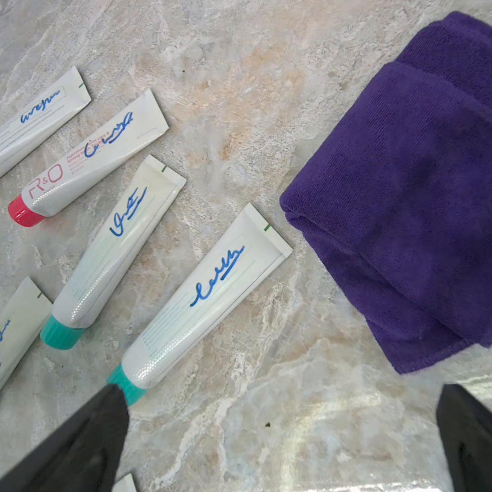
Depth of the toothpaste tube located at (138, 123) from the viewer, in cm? 30.0 centimeters from the camera.
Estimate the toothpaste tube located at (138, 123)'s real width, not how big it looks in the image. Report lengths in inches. 1.4 inches or so.
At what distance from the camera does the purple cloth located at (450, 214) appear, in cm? The depth is 19.3 centimeters.
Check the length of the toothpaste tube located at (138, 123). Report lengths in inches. Somewhere around 6.3 inches.
